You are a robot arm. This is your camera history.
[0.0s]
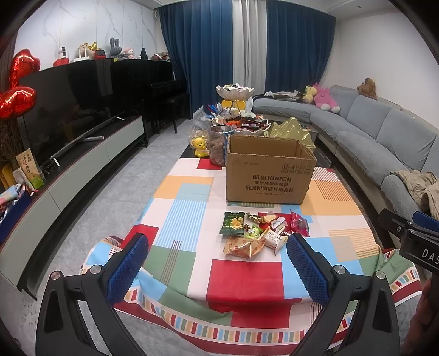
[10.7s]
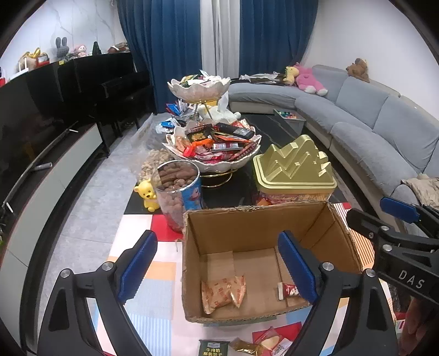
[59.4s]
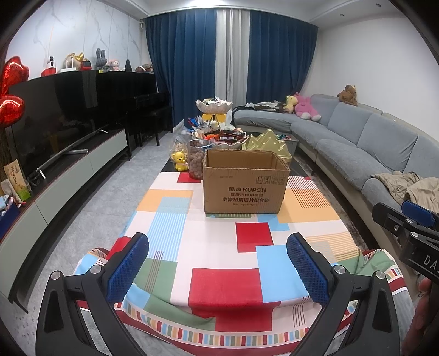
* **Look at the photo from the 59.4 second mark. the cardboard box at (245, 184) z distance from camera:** 43.4 cm
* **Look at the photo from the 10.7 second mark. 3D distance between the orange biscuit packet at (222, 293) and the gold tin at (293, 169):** 27.5 cm
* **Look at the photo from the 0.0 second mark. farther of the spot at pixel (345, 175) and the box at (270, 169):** the spot at pixel (345, 175)
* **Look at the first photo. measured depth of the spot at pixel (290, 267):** 30.8 cm
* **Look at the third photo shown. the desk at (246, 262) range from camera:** 35.7 cm
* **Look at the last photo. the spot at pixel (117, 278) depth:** 6.6 cm
